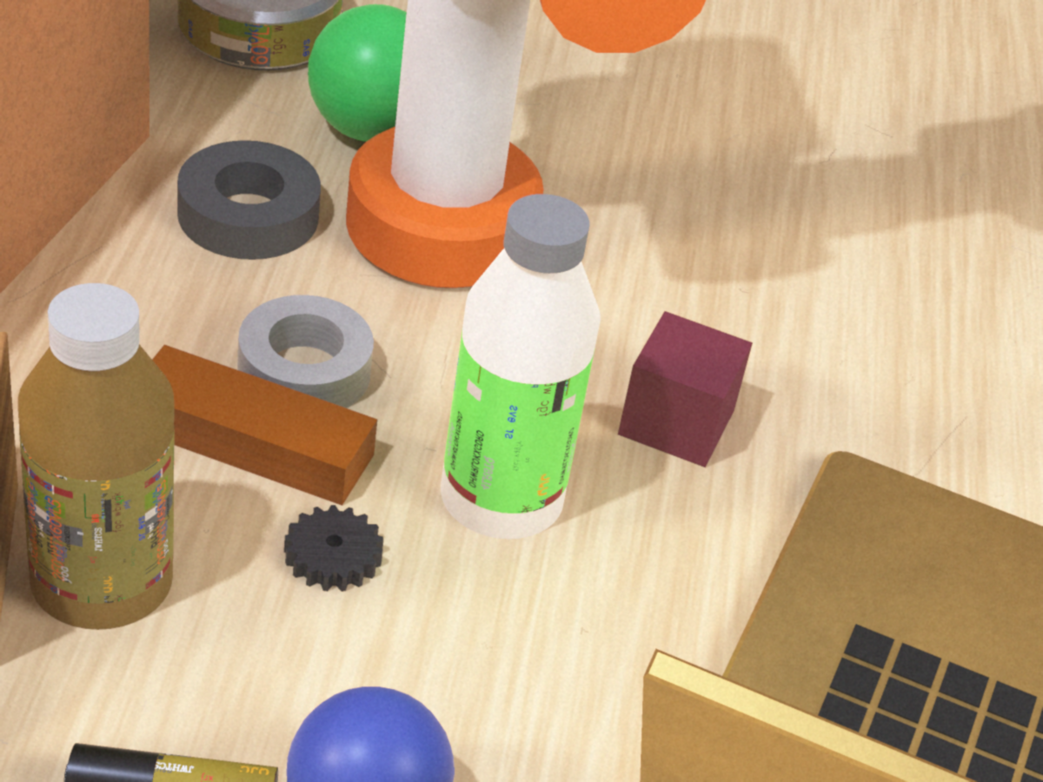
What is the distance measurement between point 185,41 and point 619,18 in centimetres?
34.2

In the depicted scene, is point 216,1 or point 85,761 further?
point 216,1

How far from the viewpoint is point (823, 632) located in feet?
2.488

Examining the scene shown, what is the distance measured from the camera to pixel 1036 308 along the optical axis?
94.4 cm

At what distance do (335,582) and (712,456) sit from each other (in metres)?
0.180

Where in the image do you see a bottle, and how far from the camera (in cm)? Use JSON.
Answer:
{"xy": [97, 465], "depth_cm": 67.2}

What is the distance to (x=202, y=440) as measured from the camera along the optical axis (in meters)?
0.798

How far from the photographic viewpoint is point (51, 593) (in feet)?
2.372

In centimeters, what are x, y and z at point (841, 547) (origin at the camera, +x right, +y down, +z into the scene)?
(12.9, 6.3, 79.3)

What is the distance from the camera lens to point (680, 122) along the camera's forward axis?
1021 millimetres

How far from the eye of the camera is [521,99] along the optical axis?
1.018 m

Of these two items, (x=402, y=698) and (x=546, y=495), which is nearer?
(x=402, y=698)

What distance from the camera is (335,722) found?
0.647 meters

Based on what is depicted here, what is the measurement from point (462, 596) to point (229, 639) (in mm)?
92

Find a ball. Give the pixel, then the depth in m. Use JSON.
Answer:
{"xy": [359, 69], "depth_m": 0.927}

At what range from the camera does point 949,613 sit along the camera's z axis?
774 millimetres

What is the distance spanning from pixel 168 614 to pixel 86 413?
10.9cm

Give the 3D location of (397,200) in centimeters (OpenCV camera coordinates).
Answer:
(-5.6, -8.6, 88.6)
